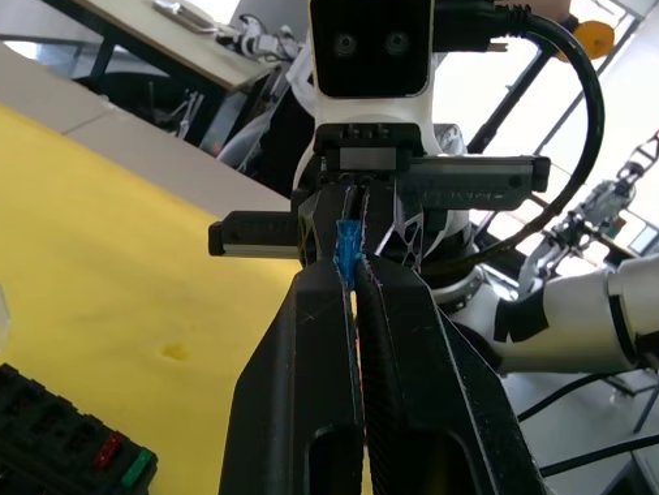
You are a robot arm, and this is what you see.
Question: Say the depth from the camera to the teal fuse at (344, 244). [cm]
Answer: Estimated at 9.8 cm.

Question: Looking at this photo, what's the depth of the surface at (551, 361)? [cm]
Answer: Estimated at 32.6 cm.

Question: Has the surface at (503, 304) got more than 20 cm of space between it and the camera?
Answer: Yes

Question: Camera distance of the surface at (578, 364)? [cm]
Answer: I'd estimate 32.6 cm.

